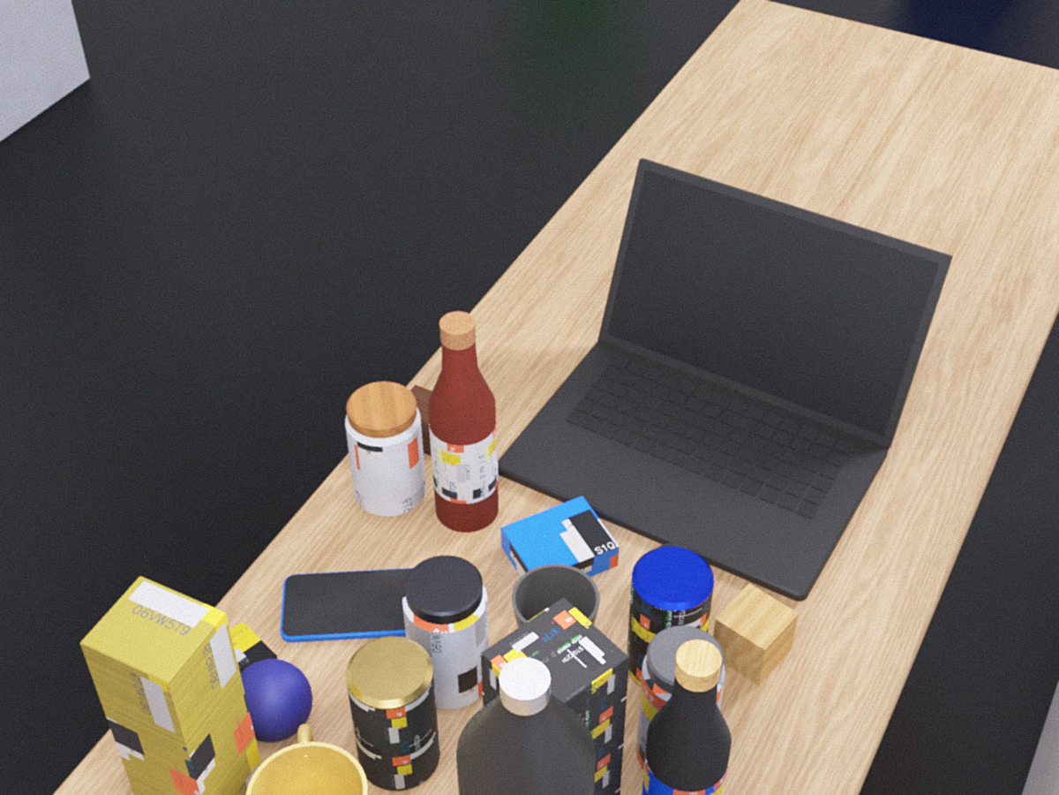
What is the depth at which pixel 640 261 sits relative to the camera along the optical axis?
1.493 m

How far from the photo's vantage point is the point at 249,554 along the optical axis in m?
2.324

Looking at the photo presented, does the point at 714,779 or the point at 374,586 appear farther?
the point at 374,586

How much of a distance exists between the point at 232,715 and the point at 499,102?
93.98 inches

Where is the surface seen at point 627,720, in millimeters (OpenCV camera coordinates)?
(82, 268, 1209)

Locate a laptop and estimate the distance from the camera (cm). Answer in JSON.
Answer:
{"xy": [737, 378], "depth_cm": 147.7}

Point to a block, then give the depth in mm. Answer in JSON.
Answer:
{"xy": [754, 633], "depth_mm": 1211}

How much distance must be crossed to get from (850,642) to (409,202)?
1927mm

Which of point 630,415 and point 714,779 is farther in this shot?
point 630,415

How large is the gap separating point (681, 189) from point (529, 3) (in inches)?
91.00

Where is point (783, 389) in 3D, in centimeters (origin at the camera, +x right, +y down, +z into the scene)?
(25.4, -0.8, 145.6)

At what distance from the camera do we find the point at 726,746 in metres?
1.022

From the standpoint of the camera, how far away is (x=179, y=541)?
7.694 ft

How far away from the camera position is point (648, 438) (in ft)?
4.698

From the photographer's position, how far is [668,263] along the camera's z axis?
1479 millimetres

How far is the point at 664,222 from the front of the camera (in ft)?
4.821

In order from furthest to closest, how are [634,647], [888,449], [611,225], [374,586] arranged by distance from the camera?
[611,225], [888,449], [374,586], [634,647]

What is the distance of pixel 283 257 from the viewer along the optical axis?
288.3 centimetres

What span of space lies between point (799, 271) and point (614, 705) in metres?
0.553
